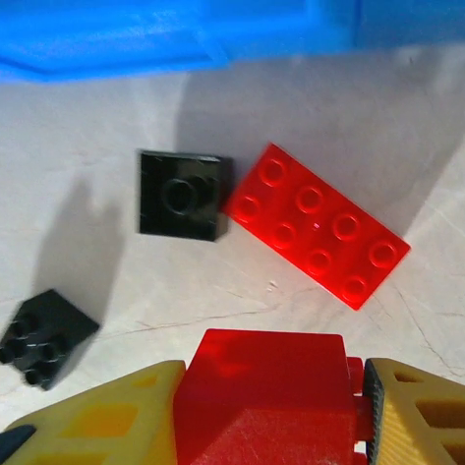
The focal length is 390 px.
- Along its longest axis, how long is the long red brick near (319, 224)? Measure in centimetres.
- 6.2 centimetres.
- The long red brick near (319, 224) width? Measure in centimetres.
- 3.0 centimetres.
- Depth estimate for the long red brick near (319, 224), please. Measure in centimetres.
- 13.9 centimetres.
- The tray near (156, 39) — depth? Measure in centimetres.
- 11.0 centimetres.
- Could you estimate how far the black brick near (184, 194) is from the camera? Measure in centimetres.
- 14.4 centimetres.
